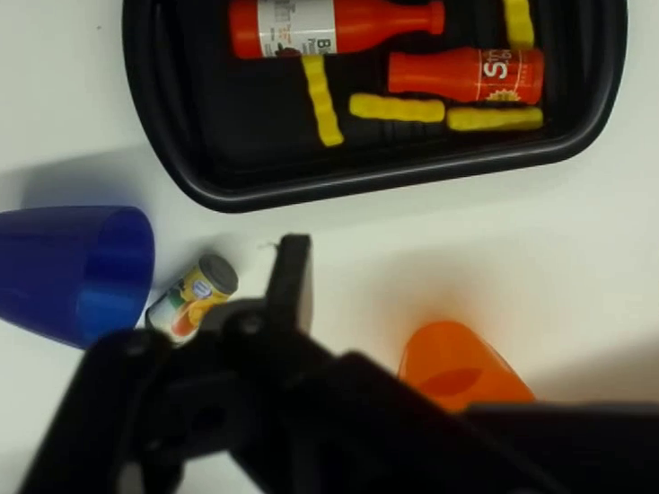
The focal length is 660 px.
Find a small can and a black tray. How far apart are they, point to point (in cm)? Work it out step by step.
Small can: at (185, 300), depth ≈ 36.7 cm
Black tray: at (232, 109), depth ≈ 36.8 cm
Difference across the image ≈ 11.0 cm
Depth difference = 36.8 - 36.7 = 0.1 cm
Total distance = √(difference across the image² + depth difference²) = √(11.0² + 0.1²) = 11.0 cm
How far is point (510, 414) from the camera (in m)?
0.096
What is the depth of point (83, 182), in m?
0.379
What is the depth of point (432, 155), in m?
0.355
